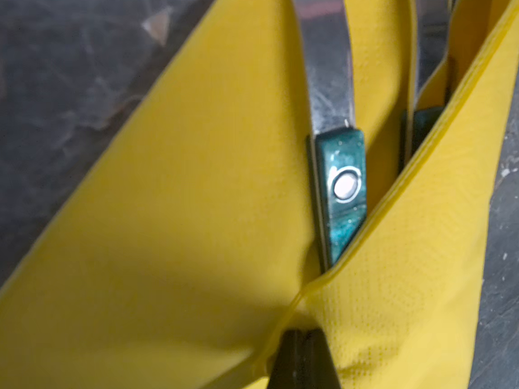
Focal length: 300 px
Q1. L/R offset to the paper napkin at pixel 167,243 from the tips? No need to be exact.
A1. left 0.03 meters

